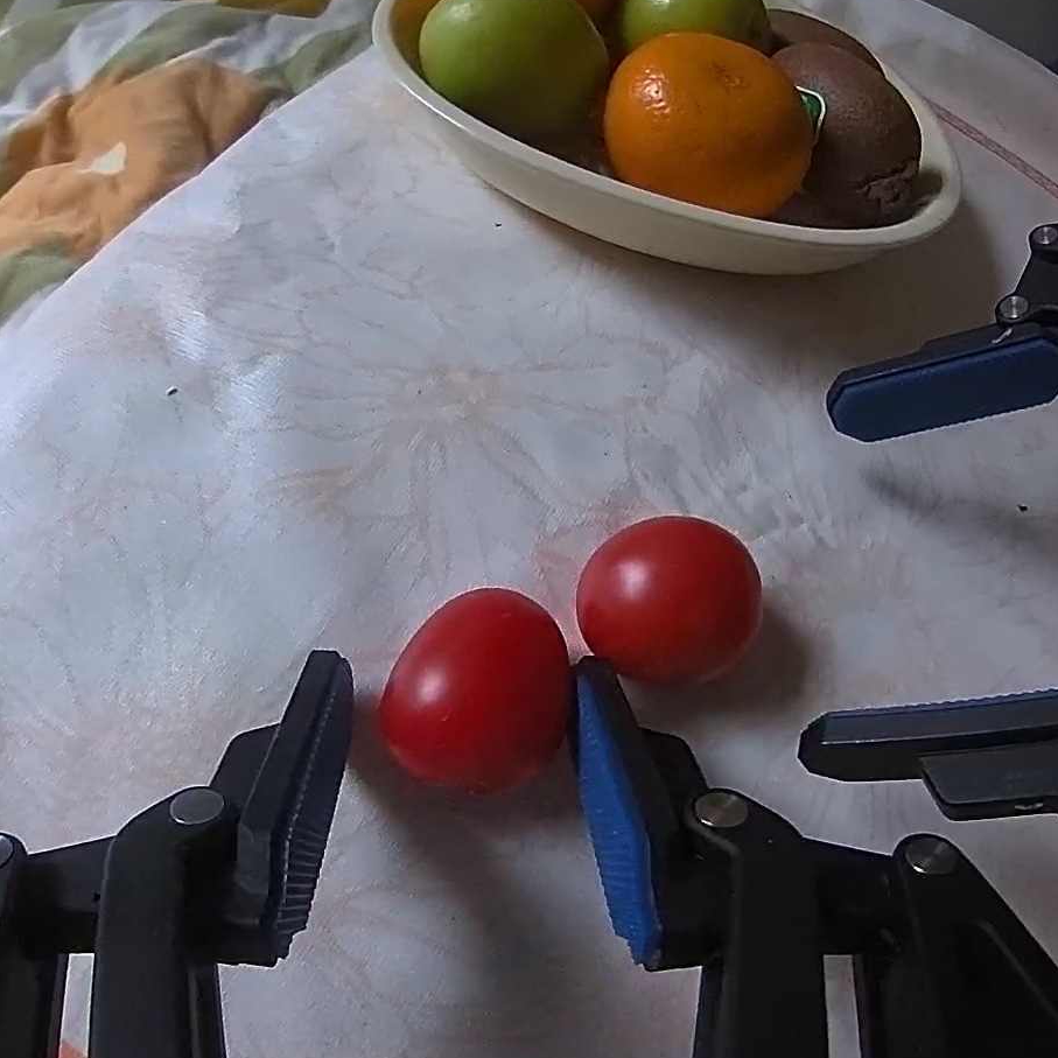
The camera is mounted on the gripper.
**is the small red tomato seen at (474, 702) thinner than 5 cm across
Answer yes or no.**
Yes.

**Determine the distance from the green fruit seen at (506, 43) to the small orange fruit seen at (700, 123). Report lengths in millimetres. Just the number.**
55

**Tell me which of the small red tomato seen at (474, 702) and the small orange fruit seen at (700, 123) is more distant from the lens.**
small orange fruit

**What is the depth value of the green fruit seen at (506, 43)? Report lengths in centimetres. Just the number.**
16.2

